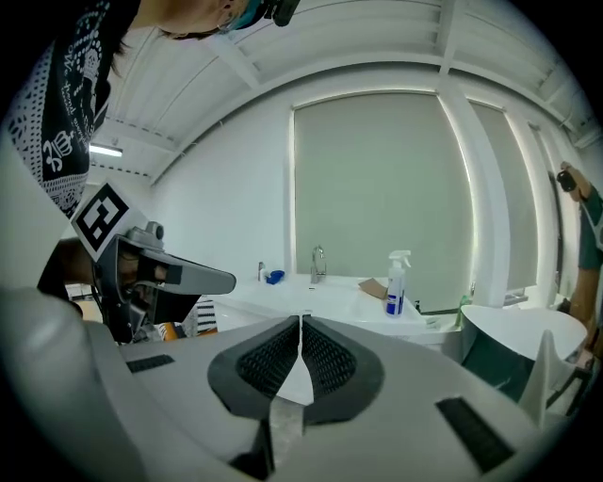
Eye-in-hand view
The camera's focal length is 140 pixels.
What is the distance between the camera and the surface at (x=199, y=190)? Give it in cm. It's roughly 151.6 centimeters from the lens.
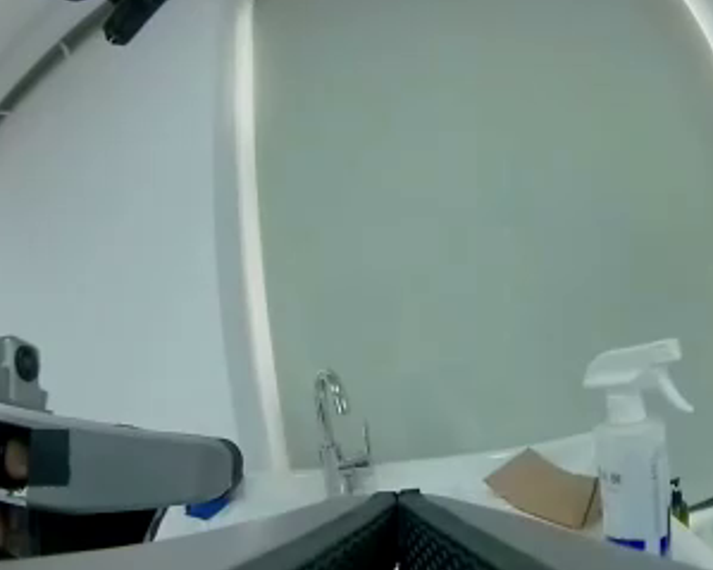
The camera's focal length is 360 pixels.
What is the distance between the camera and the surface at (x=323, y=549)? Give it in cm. It's roughly 6.8 centimeters from the lens.
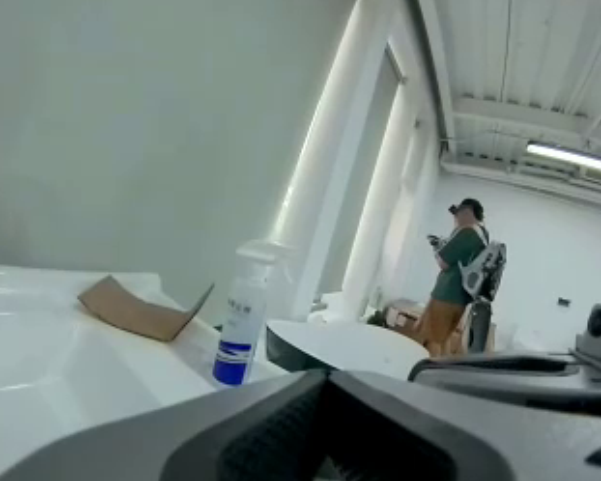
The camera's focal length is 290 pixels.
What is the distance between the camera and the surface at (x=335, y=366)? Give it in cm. It's roughly 86.1 centimeters from the lens.
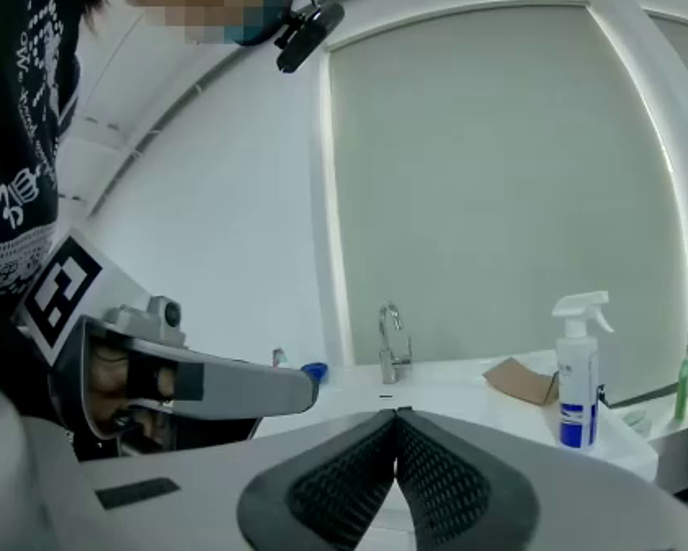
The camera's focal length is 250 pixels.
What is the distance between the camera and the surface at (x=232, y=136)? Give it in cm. It's roughly 126.9 centimeters from the lens.
